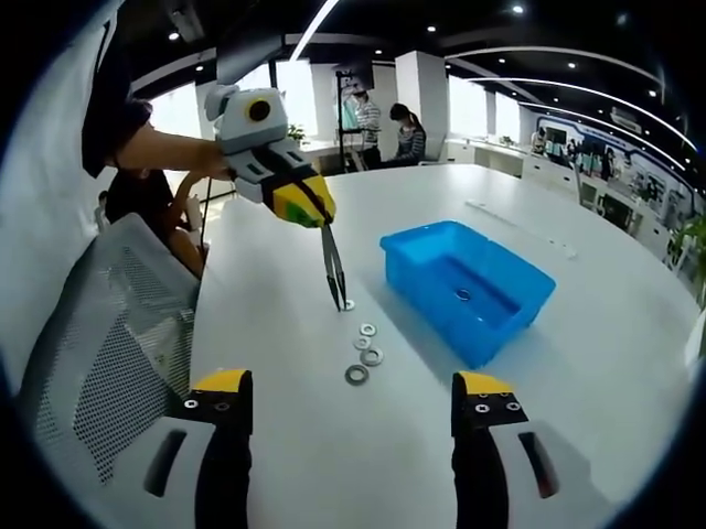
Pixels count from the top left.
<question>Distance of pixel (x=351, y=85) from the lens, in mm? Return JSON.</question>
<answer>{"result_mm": 1525}</answer>
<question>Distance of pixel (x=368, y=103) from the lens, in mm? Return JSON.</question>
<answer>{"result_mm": 1979}</answer>
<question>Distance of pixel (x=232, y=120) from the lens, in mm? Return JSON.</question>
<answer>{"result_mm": 168}</answer>
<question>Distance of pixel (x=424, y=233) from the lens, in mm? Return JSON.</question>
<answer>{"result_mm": 280}</answer>
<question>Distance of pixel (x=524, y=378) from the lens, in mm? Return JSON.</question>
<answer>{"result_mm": 149}</answer>
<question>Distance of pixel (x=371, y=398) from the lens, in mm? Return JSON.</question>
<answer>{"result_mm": 161}</answer>
